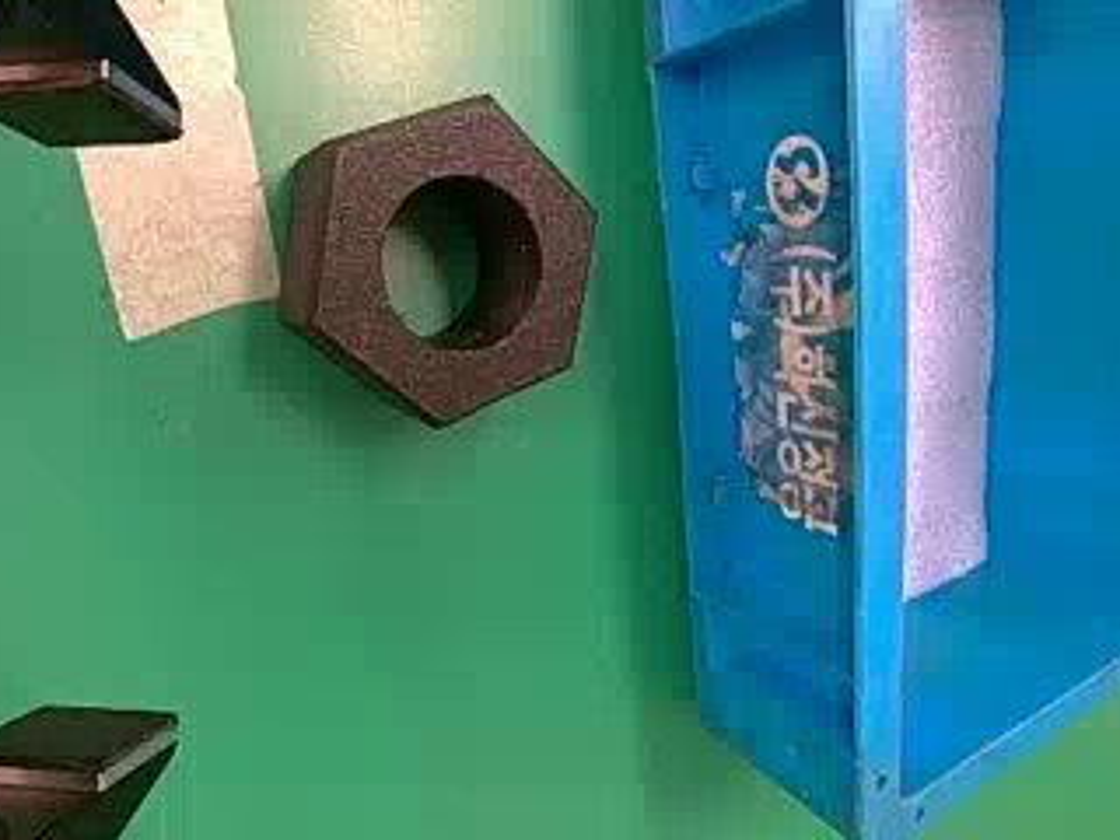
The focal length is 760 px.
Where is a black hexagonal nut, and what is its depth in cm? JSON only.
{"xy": [456, 152], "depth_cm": 21.5}
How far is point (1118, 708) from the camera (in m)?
0.591
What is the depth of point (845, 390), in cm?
26.0
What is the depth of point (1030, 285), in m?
0.386
